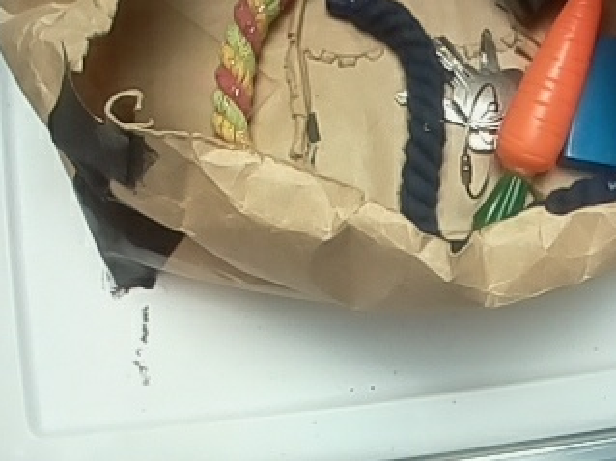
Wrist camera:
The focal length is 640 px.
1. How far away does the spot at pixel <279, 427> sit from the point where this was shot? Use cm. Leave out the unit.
29.2
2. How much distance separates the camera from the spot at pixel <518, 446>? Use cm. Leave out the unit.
27.8
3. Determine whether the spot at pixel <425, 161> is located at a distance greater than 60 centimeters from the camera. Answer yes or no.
no
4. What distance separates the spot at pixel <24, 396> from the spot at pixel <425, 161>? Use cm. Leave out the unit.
22.4
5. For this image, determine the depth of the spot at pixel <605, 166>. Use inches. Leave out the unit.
11.0
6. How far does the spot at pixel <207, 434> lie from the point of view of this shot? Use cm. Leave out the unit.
29.7
